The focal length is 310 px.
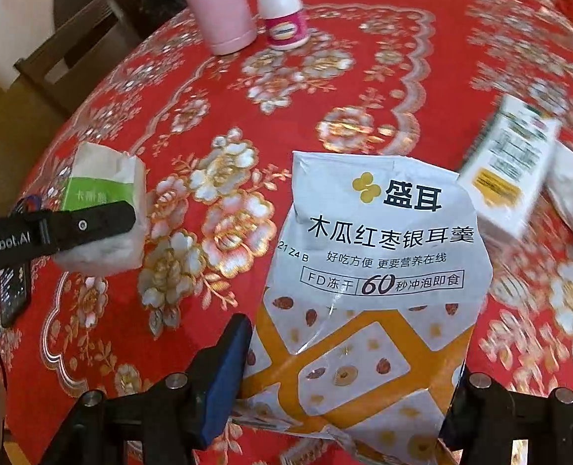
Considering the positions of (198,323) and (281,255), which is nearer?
(281,255)

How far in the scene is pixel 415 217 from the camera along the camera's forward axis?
0.105 m

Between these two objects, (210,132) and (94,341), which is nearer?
(94,341)

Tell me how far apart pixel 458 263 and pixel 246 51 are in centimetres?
35.9

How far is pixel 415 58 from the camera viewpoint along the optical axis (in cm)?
25.4

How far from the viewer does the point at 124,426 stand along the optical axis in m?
0.063

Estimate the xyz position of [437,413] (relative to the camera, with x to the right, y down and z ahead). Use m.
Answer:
(0.040, 0.049, 0.065)

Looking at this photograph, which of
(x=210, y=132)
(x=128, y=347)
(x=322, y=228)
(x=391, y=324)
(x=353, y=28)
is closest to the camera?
(x=391, y=324)

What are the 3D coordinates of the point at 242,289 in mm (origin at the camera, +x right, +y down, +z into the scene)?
(-27, 34, 184)

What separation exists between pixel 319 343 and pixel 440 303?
0.040 metres

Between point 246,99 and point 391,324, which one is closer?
point 391,324

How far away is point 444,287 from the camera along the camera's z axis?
0.086 metres

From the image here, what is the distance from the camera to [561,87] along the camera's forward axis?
19.7cm

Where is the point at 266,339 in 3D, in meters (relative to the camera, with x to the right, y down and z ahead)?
(-0.007, 0.036, 0.099)

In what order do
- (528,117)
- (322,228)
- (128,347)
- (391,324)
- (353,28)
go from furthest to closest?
(353,28), (128,347), (528,117), (322,228), (391,324)

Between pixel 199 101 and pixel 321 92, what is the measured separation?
13.3 centimetres

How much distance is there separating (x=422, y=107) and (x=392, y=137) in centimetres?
4.6

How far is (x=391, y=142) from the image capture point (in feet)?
0.682

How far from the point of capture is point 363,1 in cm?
35.4

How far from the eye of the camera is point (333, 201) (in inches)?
4.61

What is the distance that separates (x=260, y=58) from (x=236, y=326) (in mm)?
317

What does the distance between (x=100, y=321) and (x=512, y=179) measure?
11.61 inches

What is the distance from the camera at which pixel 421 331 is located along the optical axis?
0.081 meters
